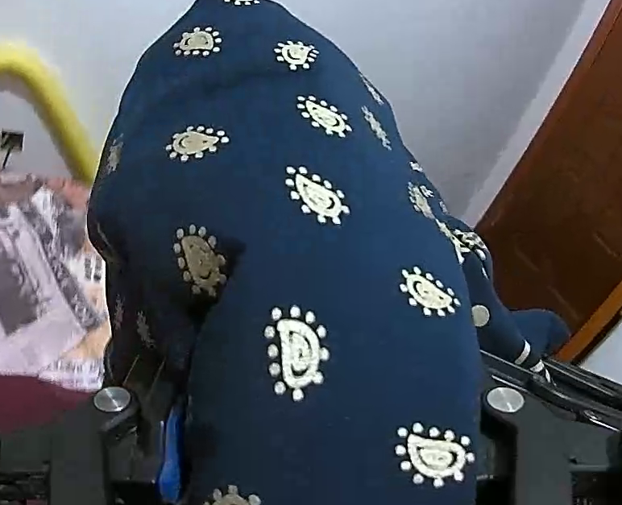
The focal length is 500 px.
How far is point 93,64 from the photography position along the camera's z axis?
1133 millimetres

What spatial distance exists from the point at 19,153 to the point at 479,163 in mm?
1877

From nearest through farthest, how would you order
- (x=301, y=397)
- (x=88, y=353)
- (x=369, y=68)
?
1. (x=301, y=397)
2. (x=88, y=353)
3. (x=369, y=68)

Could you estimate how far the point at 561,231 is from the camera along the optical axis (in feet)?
6.39

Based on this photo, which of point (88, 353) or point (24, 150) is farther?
point (24, 150)

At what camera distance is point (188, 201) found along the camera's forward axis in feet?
0.26

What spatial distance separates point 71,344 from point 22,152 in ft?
3.08

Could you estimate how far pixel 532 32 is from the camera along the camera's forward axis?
1718 mm

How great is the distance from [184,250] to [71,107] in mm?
1335

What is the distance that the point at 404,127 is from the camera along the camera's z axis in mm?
1789

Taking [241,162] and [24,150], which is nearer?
[241,162]

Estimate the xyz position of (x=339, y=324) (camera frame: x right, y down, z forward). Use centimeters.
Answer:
(0.4, 1.0, 7.1)

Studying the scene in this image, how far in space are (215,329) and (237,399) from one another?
0.01m

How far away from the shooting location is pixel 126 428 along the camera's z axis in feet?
0.24

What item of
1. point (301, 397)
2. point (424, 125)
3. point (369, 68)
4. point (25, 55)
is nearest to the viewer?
point (301, 397)

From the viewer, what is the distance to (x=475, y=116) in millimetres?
1915

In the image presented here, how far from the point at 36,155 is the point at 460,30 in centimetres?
146.2

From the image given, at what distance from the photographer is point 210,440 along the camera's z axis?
6.9 centimetres

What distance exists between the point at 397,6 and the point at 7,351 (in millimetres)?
1418

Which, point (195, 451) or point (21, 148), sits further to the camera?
point (21, 148)

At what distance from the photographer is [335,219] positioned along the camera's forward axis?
7.7cm

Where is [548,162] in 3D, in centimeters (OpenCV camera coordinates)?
(107.2, -38.0, 201.5)

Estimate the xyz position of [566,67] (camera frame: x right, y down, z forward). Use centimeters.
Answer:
(117.4, -80.9, 191.7)
